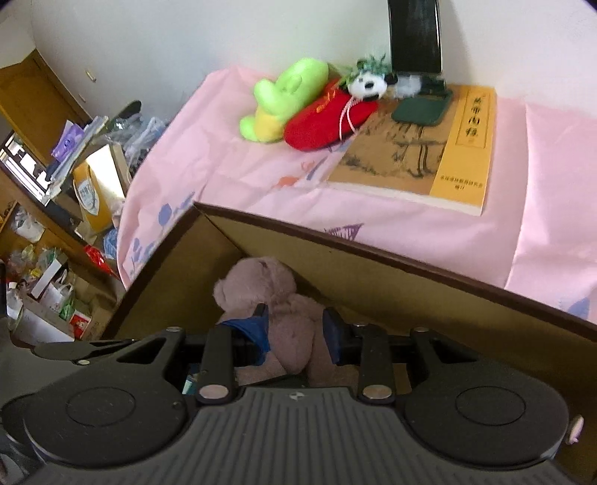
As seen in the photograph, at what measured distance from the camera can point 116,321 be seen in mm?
189

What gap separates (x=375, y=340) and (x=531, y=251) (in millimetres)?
188

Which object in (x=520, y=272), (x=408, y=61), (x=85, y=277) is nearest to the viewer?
(x=520, y=272)

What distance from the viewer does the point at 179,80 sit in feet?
2.19

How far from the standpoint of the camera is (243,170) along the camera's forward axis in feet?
1.41

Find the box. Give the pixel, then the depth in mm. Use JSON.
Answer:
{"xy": [373, 269], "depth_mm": 134}

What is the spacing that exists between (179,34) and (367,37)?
0.47m

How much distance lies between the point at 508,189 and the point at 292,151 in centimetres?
30.2

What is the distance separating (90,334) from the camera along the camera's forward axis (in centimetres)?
134.7

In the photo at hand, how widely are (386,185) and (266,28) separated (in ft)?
1.31

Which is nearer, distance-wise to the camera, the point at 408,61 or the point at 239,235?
the point at 239,235

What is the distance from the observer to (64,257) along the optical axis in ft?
4.70

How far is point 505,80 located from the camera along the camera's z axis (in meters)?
0.26

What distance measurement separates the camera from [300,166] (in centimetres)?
37.6

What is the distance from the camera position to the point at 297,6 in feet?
1.10

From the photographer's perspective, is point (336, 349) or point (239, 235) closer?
point (336, 349)

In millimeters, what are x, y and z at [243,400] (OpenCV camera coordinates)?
(-13, 37, 59)

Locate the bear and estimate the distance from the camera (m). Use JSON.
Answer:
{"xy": [261, 283], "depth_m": 0.206}

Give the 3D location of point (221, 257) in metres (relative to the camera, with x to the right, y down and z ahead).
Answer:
(-0.071, 0.012, 0.253)
